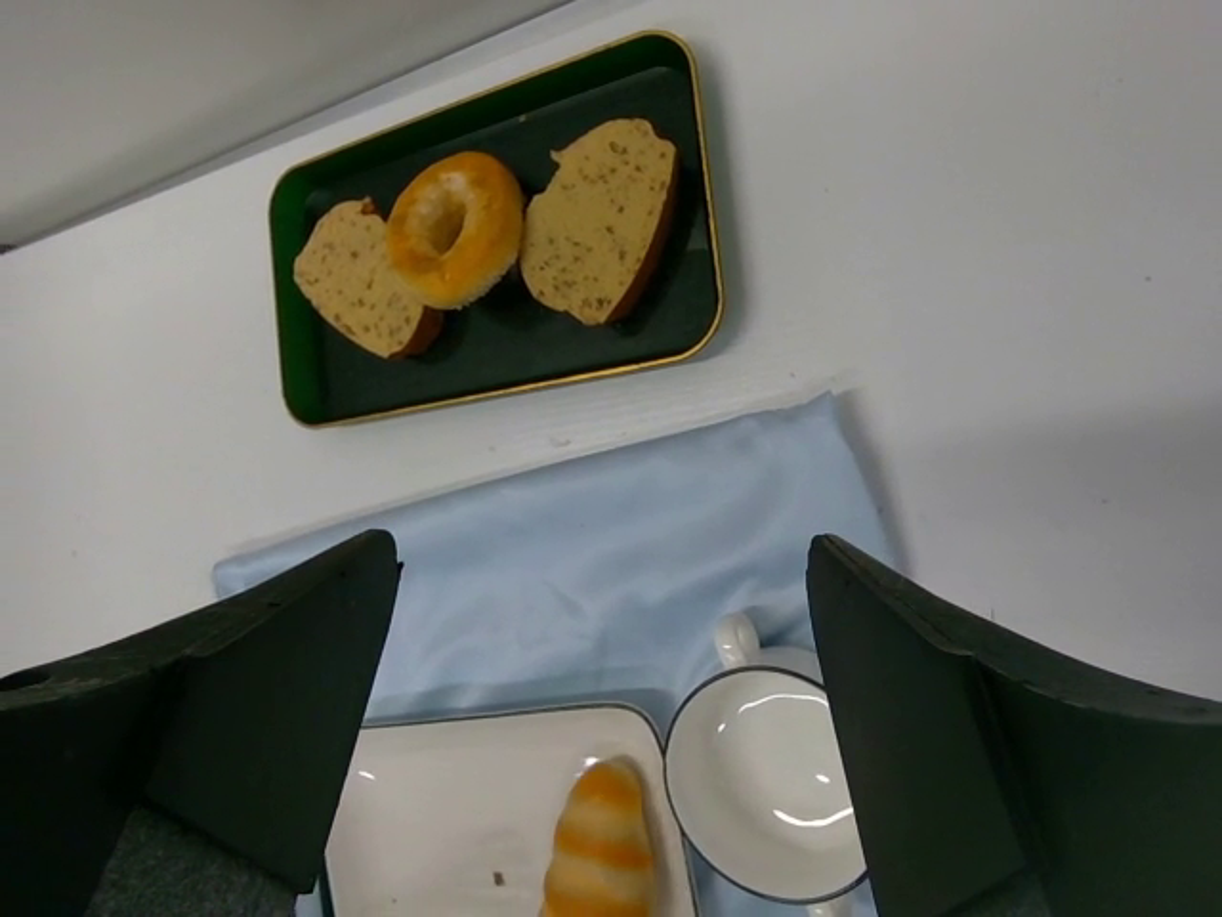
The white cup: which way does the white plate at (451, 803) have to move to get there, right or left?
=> right
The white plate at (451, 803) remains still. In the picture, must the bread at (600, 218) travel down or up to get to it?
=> down
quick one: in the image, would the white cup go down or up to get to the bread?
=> up
